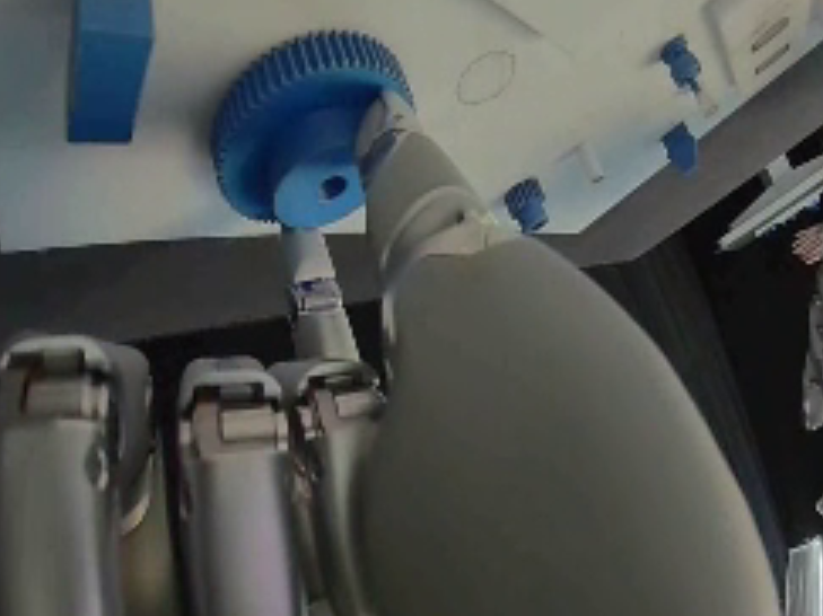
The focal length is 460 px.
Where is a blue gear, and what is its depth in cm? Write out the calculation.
Pixel: (286, 137)
Opposite edges: (259, 217), (351, 33)
Apparent size = √((351 - 259)² + (217 - 33)²) = 206 px
True size ≈ 5.6 cm
Distance = focal length · true size / apparent size = 460 · 5.6 / 206 = 12.5 cm
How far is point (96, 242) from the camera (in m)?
0.125
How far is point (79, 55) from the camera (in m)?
0.055
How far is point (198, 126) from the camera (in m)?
0.111
